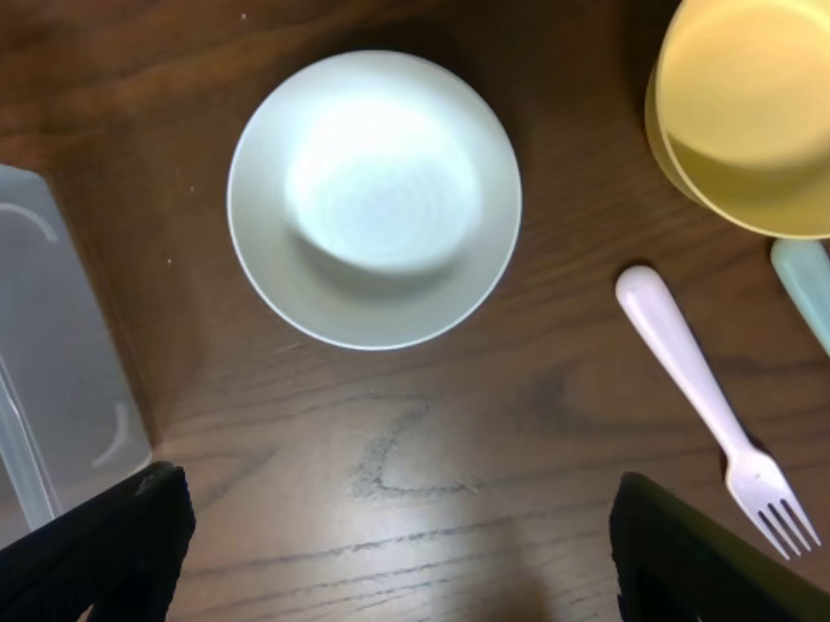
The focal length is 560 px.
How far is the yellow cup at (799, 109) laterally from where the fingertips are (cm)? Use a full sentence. The side-to-side move that centers the gripper on the yellow cup at (799, 109) is 18.3 centimetres right.
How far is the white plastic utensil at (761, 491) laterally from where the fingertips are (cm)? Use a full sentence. The side-to-side move that centers the gripper on the white plastic utensil at (761, 491) is 18.1 centimetres right.
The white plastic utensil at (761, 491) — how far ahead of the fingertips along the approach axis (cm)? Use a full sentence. The axial distance from the jaws to the white plastic utensil at (761, 491) is 14.2 centimetres.
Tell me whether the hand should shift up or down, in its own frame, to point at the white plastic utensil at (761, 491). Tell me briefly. Shift down.
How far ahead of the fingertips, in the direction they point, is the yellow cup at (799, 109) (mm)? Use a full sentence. The approach-axis offset between the TCP and the yellow cup at (799, 109) is 195 millimetres.
